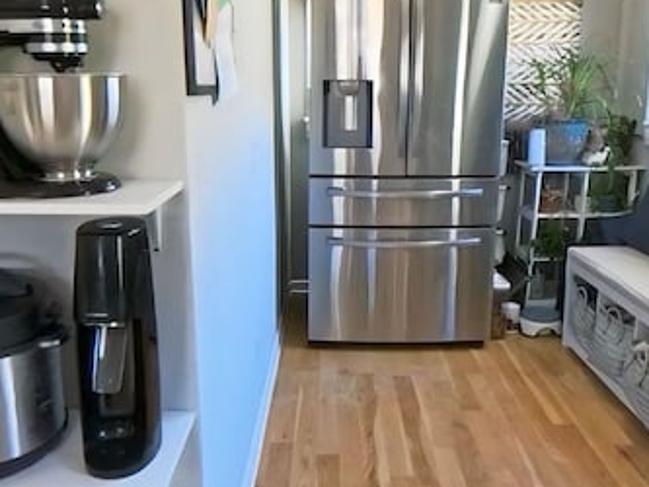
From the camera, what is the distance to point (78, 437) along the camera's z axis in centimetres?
130

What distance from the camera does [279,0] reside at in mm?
3447

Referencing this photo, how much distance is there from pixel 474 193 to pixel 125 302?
2374mm

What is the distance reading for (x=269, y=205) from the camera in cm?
295

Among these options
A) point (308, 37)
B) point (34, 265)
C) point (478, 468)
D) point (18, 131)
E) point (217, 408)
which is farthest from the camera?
point (308, 37)

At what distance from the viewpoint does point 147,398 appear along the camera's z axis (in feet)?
3.84

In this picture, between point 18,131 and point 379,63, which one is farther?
point 379,63

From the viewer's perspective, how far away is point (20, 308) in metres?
1.14

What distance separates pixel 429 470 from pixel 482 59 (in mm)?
1884

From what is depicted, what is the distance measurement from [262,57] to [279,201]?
1.11 meters

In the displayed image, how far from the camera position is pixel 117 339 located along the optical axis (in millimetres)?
1127

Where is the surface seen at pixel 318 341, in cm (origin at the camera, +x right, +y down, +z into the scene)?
(-3, 52, 340)

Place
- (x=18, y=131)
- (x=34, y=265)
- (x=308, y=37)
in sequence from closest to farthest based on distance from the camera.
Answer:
(x=18, y=131) → (x=34, y=265) → (x=308, y=37)

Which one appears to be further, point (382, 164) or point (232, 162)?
point (382, 164)

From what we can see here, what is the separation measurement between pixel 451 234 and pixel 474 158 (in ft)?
1.31

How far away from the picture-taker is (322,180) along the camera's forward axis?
3160 millimetres

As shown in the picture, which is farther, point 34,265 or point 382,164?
point 382,164

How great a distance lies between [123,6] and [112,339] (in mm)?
615

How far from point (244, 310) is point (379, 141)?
4.43ft

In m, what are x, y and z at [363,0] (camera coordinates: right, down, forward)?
(0.18, -1.14, 2.94)

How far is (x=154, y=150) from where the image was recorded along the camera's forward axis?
1226 millimetres

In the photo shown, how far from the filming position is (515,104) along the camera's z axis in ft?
12.2

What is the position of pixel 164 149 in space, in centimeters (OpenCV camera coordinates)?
(-31, -18, 122)
